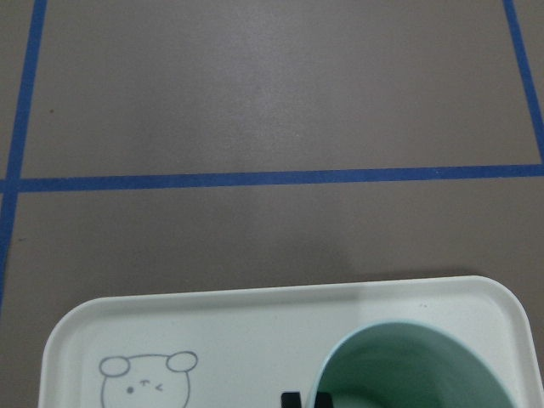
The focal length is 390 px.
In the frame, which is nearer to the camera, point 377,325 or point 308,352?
point 377,325

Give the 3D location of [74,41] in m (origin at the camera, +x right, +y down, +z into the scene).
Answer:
(-0.155, -0.127, 0.307)

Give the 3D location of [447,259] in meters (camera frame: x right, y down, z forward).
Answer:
(0.126, 0.041, 0.282)

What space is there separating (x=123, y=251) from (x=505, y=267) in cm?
27.1

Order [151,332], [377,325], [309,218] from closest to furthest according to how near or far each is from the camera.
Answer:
[377,325]
[151,332]
[309,218]

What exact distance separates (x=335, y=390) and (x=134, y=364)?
0.407 feet

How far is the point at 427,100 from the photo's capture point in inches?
12.47

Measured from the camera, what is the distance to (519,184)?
0.303 metres

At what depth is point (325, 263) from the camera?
0.902 ft

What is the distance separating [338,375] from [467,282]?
12.0 cm

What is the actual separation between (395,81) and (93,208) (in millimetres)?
252

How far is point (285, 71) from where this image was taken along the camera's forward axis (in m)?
0.314

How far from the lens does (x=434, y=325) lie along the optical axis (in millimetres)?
266

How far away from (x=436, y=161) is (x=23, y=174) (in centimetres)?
30.4

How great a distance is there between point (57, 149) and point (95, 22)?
0.364 feet

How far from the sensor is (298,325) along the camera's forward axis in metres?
0.259

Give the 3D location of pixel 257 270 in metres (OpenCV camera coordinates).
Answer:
(-0.010, 0.047, 0.270)

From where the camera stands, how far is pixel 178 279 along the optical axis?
26.4cm

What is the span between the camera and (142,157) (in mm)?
286

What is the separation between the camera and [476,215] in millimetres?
293

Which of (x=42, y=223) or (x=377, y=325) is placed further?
(x=42, y=223)

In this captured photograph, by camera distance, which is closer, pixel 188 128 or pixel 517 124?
pixel 188 128

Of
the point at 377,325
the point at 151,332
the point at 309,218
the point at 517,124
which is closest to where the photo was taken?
the point at 377,325
